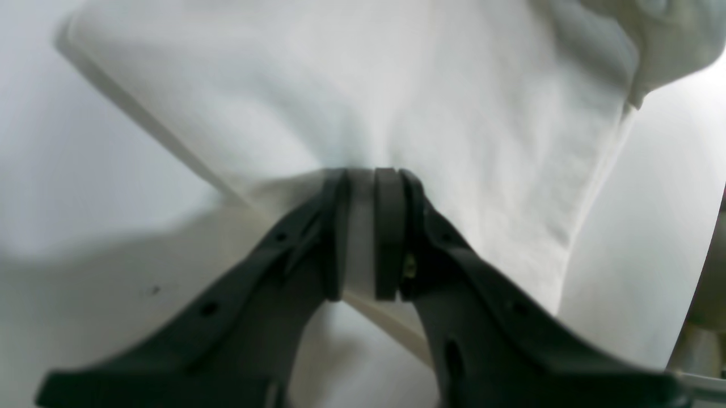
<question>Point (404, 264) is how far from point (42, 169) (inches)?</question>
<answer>4.1in</answer>
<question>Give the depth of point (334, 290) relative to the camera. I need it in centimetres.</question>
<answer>9.8cm</answer>
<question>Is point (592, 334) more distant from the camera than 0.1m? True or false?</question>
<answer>True</answer>
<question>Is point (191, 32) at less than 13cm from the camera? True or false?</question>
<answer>True</answer>
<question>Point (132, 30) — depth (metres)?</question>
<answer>0.090m</answer>
